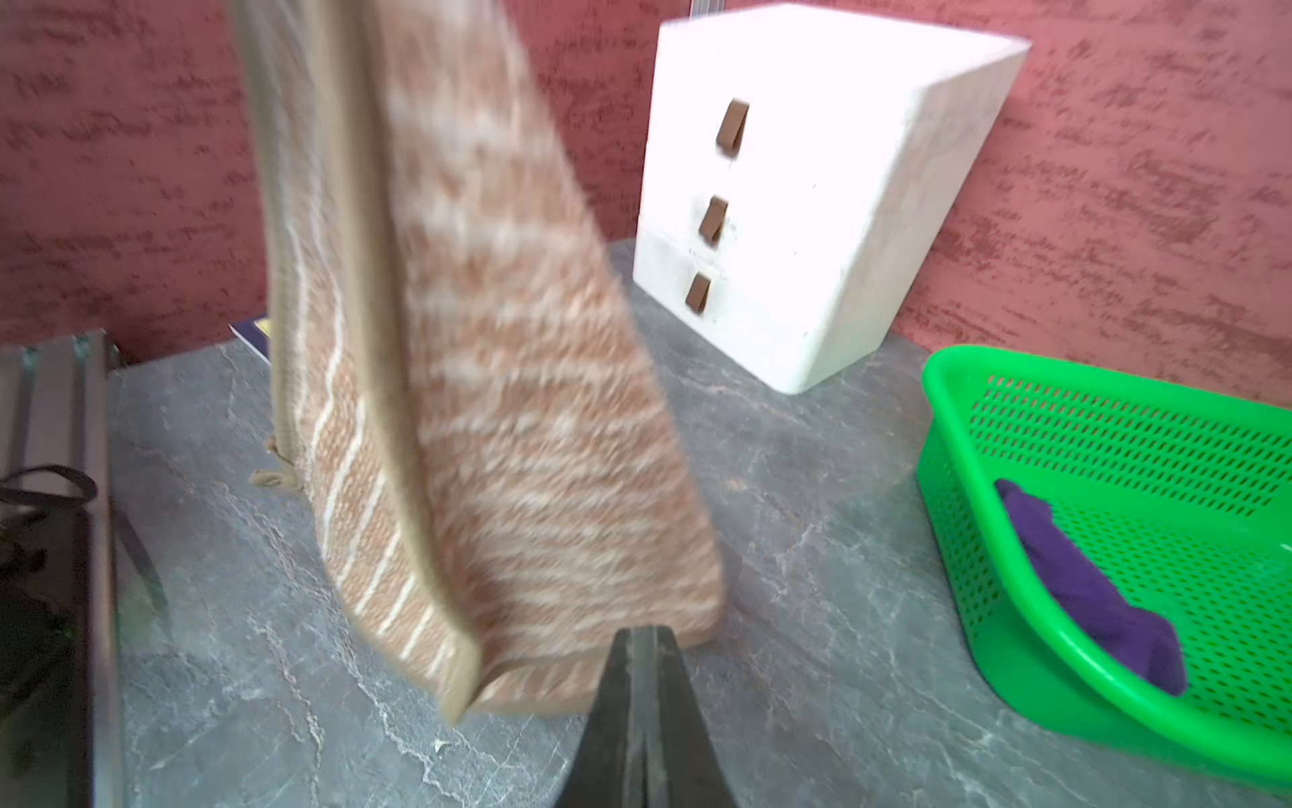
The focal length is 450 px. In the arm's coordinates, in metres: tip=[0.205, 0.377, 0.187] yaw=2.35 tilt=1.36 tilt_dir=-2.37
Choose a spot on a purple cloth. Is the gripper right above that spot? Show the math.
Purple cloth: at (1132, 632)
Spot straight below the gripper: (640, 656)
Offset right in the picture ≈ 0.251 m
Offset up in the picture ≈ 0.067 m
Picture right, in the arm's axes = (cos(yaw), sin(yaw)) = (cos(2.35), sin(2.35)) = (-0.703, 0.711)
Picture up, in the arm's axes = (-sin(yaw), cos(yaw)) = (-0.711, -0.703)
Move = offset right * picture right + offset up * picture up = 0.251 * (-0.703, 0.711) + 0.067 * (-0.711, -0.703) = (-0.224, 0.131) m
Goal = tip + move = (0.205, 0.377) + (-0.224, 0.131) = (-0.019, 0.508) m
Distance to move = sqrt((-0.224)^2 + 0.131^2) = 0.259 m
Lined up (within 0.02 m)? 0.259 >= 0.02, so no
